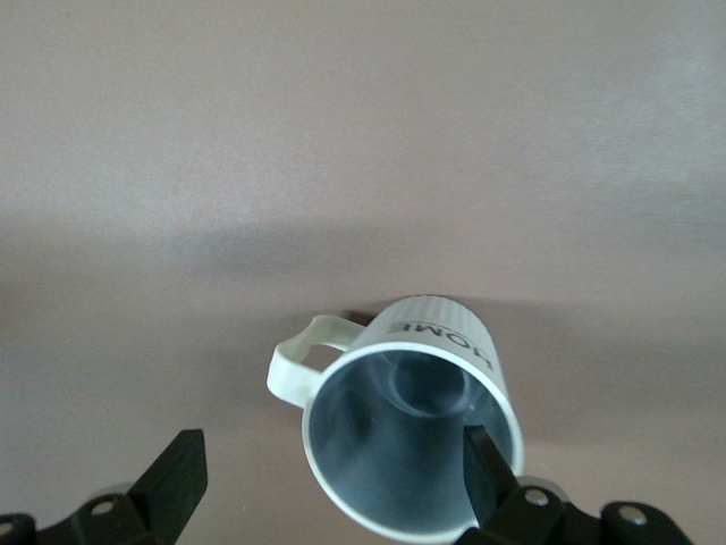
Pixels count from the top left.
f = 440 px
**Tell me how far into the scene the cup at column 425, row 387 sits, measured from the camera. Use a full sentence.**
In this image, the depth of the cup at column 425, row 387 is roughly 24.3 centimetres.

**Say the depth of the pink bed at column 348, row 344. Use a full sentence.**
No pink bed in view, so I can't say.

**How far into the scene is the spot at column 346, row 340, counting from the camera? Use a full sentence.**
The camera sees the spot at column 346, row 340 at a depth of 24.2 centimetres.

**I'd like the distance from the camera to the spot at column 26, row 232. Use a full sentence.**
The camera is separated from the spot at column 26, row 232 by 30.8 centimetres.

